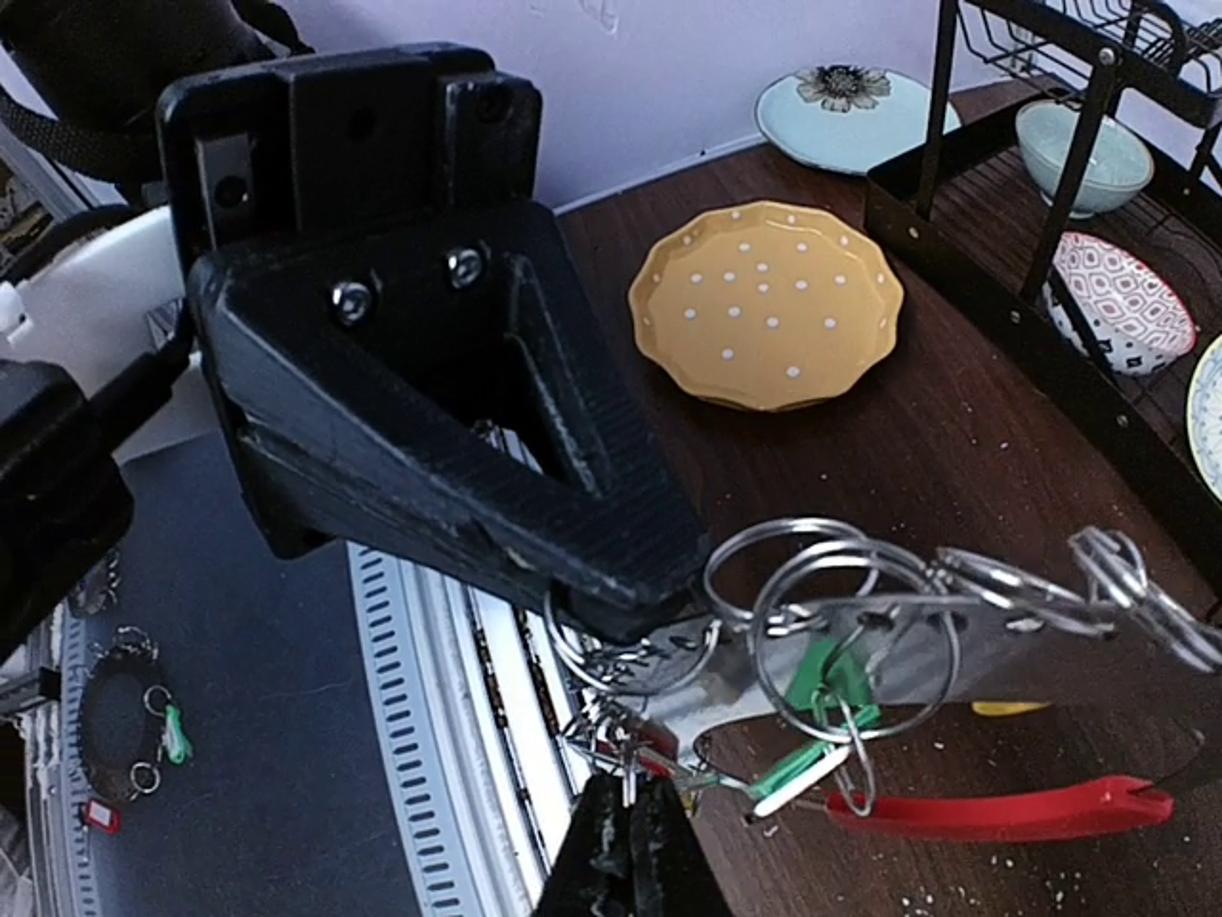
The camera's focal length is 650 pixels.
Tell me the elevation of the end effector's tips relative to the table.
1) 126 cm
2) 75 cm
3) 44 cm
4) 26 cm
4) 26 cm

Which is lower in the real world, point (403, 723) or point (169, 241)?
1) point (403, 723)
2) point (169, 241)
1) point (403, 723)

